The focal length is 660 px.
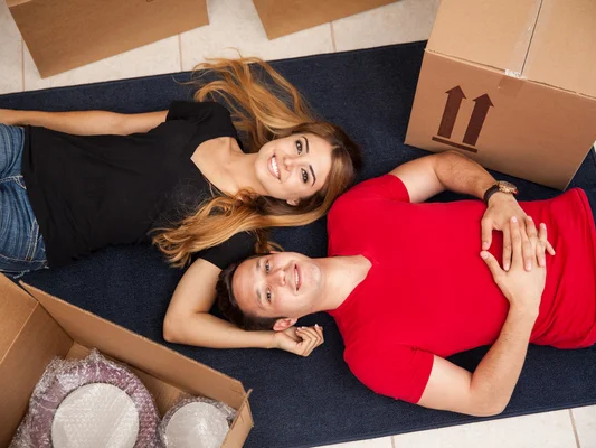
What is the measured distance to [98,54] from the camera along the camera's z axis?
2558mm

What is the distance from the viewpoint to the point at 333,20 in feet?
8.56

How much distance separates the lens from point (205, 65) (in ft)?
7.90

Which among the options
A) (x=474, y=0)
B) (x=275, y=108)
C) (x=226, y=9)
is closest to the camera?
(x=474, y=0)

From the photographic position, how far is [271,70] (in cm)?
233

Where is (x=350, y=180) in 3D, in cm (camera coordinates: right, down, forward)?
(17, -14, 210)

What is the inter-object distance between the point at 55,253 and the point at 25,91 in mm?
824

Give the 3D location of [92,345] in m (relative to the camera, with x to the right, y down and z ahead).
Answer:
(-0.62, 0.37, 2.01)

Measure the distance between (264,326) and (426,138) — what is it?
88 cm

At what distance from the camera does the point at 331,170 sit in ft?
6.60

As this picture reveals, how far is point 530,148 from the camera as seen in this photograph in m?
2.09

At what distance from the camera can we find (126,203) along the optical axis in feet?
6.63

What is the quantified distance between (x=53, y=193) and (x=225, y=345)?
0.70 meters

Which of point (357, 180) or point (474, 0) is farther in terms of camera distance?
point (357, 180)

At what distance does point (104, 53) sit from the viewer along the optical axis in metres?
2.56

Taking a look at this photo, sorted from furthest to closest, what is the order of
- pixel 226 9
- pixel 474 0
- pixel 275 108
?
pixel 226 9, pixel 275 108, pixel 474 0

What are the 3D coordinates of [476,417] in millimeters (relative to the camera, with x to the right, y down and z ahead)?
(557, 601, 2063)

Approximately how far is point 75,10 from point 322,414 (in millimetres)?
1588

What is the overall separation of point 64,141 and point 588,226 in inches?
61.9

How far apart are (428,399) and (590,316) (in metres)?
0.50

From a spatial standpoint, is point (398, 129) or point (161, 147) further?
point (398, 129)

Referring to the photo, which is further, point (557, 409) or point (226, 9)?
point (226, 9)

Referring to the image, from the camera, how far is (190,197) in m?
2.02
